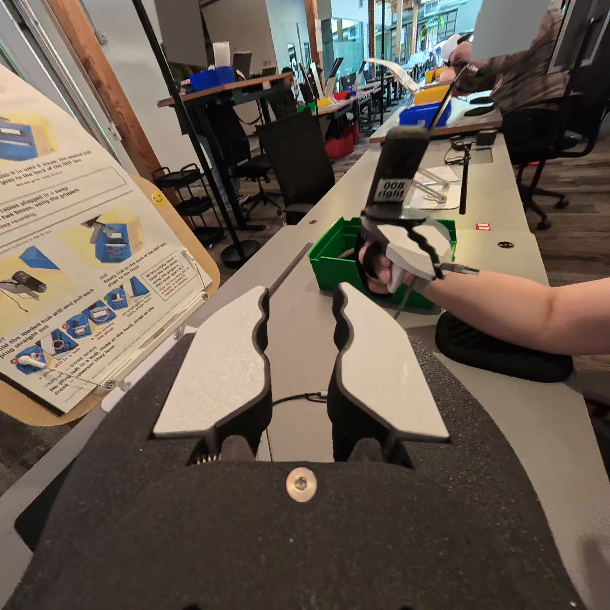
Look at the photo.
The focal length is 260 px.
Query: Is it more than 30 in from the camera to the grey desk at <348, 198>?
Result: yep
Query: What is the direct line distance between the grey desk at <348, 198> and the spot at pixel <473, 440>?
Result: about 122.9 cm
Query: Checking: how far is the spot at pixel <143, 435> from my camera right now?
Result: about 6.1 cm
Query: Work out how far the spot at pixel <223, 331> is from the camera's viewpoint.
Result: about 9.4 cm
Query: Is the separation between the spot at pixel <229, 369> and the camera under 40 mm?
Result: nope
